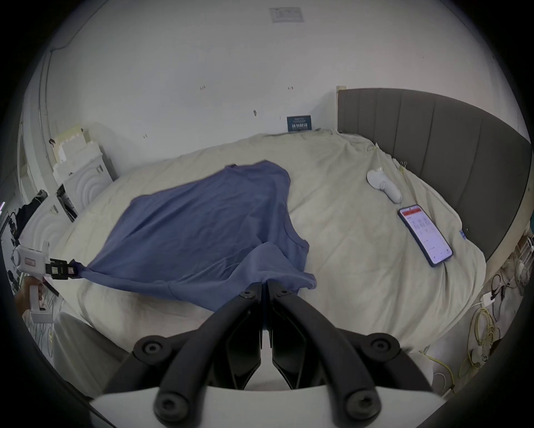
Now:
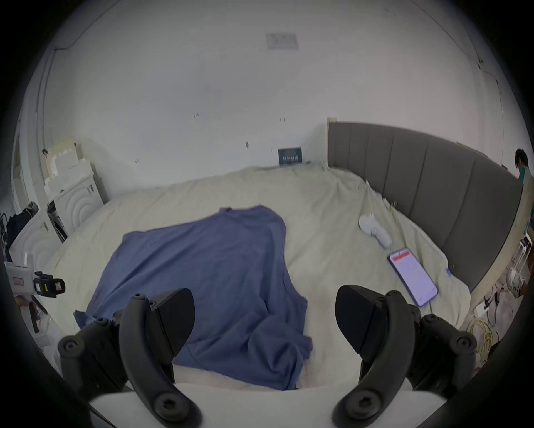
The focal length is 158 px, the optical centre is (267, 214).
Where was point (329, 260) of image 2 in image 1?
[334, 208]
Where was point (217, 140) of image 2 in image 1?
[224, 110]
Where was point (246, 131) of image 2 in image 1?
[253, 99]
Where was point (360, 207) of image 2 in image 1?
[368, 164]
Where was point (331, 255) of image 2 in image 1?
[336, 203]
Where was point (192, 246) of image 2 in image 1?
[195, 200]
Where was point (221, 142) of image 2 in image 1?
[229, 111]
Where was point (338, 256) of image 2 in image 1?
[344, 205]
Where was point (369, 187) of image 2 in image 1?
[378, 149]
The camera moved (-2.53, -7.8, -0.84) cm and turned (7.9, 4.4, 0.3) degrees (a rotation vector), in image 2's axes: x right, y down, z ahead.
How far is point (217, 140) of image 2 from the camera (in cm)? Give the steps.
Same point in image 1: (224, 110)
Lens distortion: too large to triangulate
Estimated depth ≈ 103.3 cm
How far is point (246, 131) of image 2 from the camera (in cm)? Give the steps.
Same point in image 1: (253, 99)
Lens distortion: too large to triangulate
Estimated depth ≈ 101.9 cm
